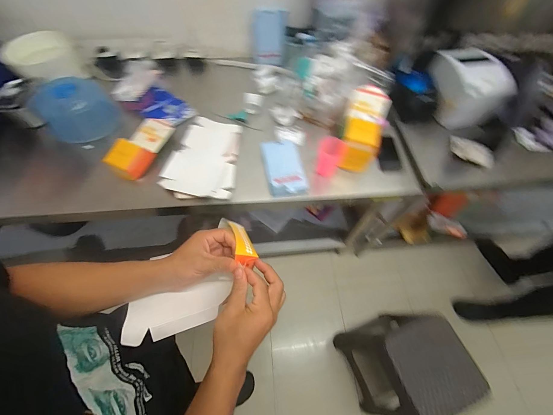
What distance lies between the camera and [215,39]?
106.8cm

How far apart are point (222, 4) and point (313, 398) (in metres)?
1.852

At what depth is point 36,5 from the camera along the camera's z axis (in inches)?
38.28

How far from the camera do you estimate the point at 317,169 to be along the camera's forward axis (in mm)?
796

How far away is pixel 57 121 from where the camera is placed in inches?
34.07

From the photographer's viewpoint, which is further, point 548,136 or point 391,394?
point 391,394

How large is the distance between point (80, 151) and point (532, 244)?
217.5 centimetres

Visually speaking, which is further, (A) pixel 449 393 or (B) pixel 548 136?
(B) pixel 548 136

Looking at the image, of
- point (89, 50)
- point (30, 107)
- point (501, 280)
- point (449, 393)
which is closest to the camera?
point (449, 393)

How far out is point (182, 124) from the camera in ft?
2.919

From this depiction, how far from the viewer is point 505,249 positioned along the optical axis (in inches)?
55.43

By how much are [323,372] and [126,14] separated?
6.268ft

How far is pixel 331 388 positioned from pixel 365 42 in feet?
5.203

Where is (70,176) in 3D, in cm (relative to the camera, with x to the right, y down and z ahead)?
(-66.3, -9.9, 77.6)

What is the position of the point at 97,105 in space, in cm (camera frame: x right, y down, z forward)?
(-62.3, -35.5, 84.0)

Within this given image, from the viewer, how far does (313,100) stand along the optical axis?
0.861 meters

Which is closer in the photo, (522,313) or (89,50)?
(89,50)

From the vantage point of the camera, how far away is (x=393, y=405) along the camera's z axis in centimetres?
105.6

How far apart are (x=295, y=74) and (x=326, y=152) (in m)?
0.354

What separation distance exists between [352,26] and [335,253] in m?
1.152

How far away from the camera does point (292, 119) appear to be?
93.3cm

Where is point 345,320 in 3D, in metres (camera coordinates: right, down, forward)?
(0.377, 0.619, 1.321)

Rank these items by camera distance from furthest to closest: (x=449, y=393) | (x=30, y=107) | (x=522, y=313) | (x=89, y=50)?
(x=522, y=313), (x=89, y=50), (x=30, y=107), (x=449, y=393)
